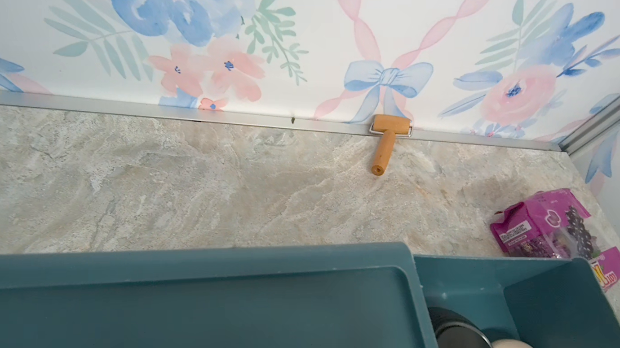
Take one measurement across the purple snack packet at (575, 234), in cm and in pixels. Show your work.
True size: about 16.8 cm
Edge pixels: (505, 210), (618, 250)
Size in the image = sqrt((618 - 505)^2 + (250 - 210)^2) = 120 px
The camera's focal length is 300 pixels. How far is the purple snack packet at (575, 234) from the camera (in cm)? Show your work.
Distance = focal length * true size / size in the image = 300 * 16.8 / 120 = 42.0 cm
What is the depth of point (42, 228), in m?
0.305
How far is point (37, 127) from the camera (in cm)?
35.1
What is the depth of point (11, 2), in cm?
30.8
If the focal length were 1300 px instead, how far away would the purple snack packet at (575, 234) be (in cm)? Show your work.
Distance = focal length * true size / size in the image = 1300 * 16.8 / 120 = 182.0 cm
